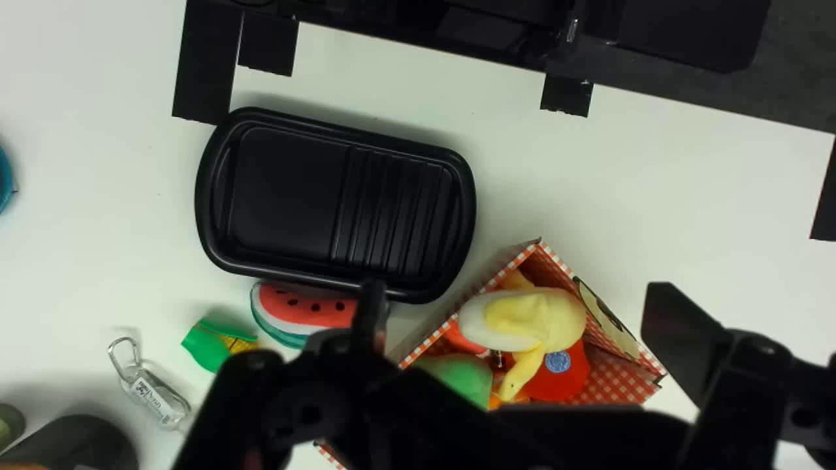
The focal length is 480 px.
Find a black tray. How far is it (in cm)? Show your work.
Location: (335, 204)
Edge pixels: (197, 179), (471, 238)
Apparent size = sqrt((471 - 197)^2 + (238 - 179)^2) = 280 px
Actual size ≈ 25.8 cm
Distance = focal length * actual size / apparent size = 480 * 25.8 / 280 = 44.2 cm
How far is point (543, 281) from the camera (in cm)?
45.5
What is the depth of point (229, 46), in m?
0.438
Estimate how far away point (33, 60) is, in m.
0.427
